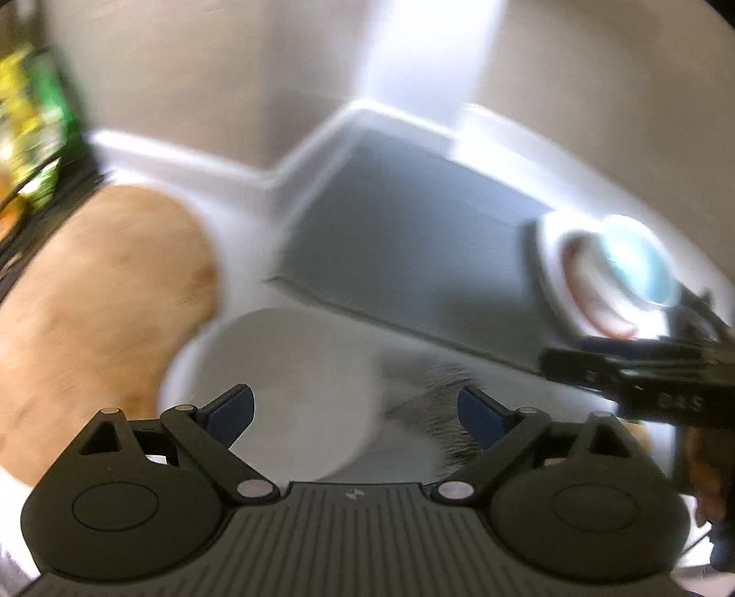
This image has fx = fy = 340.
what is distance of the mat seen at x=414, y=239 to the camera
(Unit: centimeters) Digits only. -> 33.9
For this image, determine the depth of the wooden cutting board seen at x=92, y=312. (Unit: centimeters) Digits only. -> 23.8
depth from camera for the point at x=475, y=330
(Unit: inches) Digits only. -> 11.5
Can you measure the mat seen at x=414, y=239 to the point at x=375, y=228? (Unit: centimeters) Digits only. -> 4.1
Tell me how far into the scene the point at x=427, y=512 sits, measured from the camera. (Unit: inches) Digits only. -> 2.0
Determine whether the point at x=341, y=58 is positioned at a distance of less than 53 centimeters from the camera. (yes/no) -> Yes
